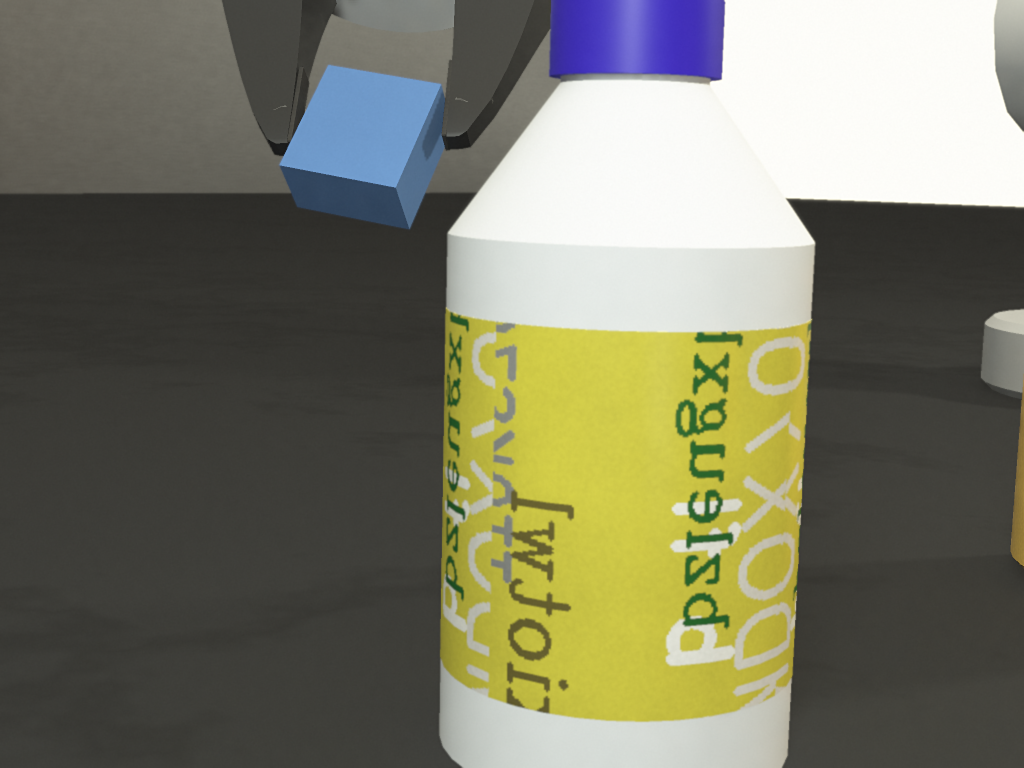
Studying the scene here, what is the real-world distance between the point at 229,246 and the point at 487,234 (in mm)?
1513

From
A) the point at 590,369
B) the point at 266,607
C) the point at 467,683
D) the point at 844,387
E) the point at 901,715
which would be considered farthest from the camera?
the point at 844,387

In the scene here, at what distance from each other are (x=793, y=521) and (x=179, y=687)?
12.6 centimetres

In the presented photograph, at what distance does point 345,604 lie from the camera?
348 millimetres

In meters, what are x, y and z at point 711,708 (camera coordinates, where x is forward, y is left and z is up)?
(0.241, -0.033, -0.053)

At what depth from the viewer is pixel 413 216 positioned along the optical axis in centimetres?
36.1

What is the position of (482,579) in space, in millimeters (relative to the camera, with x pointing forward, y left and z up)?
(247, 5, -33)

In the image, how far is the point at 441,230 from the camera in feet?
7.299

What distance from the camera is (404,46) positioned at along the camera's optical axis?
4647mm

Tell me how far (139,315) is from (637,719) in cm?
77.3

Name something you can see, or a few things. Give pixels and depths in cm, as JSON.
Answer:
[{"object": "bottle", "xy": [624, 419], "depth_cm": 23.1}]

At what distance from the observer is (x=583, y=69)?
0.798 ft

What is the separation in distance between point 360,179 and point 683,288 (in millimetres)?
139

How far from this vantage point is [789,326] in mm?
241

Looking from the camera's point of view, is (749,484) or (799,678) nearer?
(749,484)

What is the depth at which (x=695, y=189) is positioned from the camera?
233 millimetres

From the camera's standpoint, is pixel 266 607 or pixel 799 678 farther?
pixel 266 607

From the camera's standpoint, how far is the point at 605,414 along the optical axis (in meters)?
0.231
